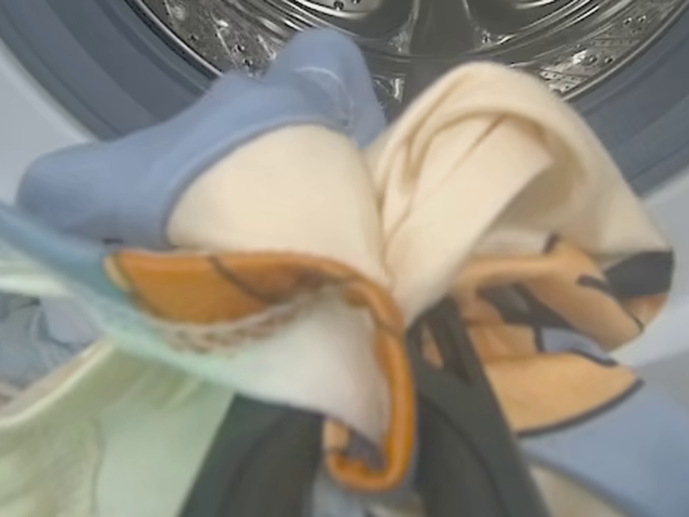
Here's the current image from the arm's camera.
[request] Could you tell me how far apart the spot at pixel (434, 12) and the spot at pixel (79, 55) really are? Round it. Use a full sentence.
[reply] The spot at pixel (79, 55) lies at a distance from the spot at pixel (434, 12) of about 35 cm.
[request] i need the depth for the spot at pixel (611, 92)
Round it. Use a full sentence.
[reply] The scene depth at the spot at pixel (611, 92) is 31 cm.
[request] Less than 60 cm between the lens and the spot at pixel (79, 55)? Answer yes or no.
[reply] yes
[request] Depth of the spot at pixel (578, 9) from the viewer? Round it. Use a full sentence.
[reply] The photo places the spot at pixel (578, 9) at a depth of 55 cm.
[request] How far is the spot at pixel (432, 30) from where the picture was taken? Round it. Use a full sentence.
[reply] Judging by eye, the spot at pixel (432, 30) is 56 cm from the camera.
